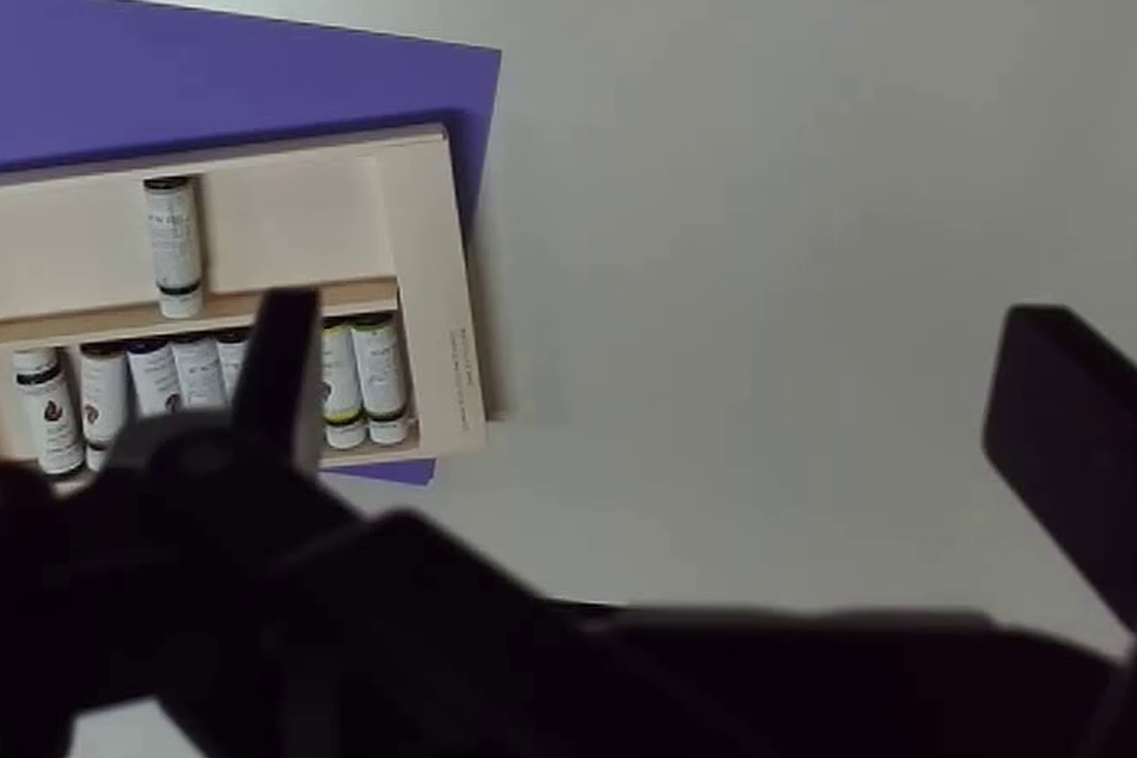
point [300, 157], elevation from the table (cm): 1.7
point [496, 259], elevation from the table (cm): 0.0
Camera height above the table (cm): 60.2
